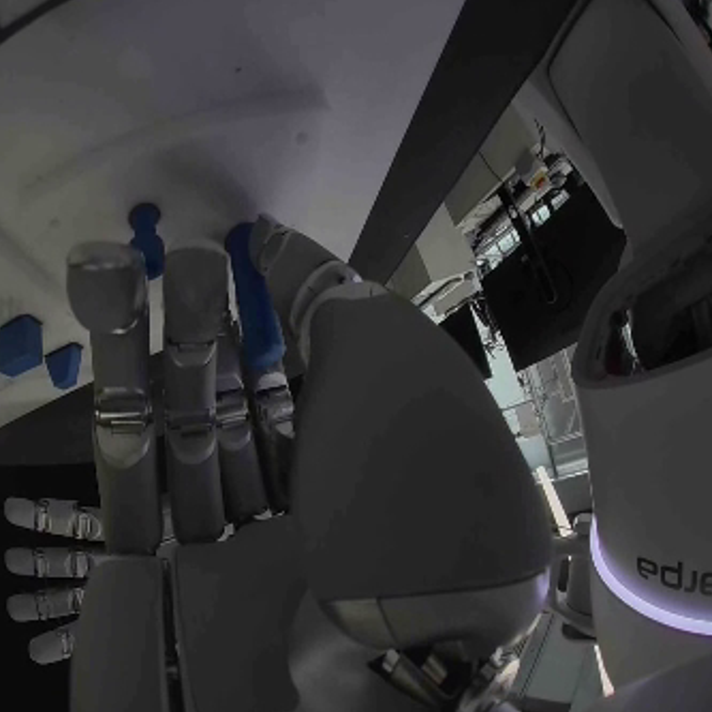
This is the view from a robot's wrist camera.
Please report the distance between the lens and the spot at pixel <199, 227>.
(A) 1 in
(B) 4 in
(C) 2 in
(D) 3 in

B

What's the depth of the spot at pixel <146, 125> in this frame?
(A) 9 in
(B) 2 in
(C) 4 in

B

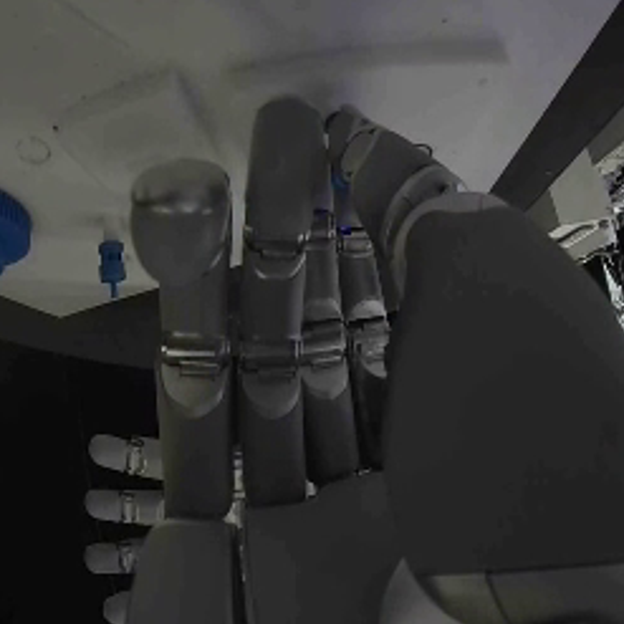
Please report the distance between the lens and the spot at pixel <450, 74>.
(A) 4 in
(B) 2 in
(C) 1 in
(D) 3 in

A

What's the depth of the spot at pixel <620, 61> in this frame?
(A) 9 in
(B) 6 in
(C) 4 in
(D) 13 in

C

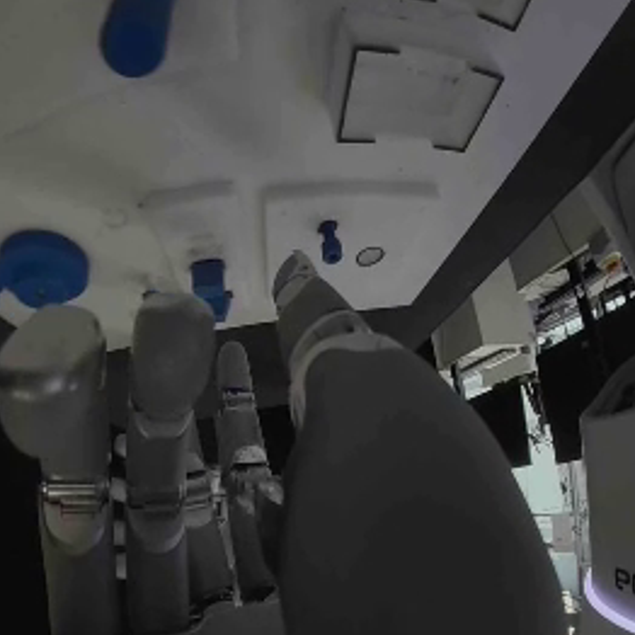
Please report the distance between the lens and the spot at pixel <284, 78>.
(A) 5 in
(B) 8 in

A

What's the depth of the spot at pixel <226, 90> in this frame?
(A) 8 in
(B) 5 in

B

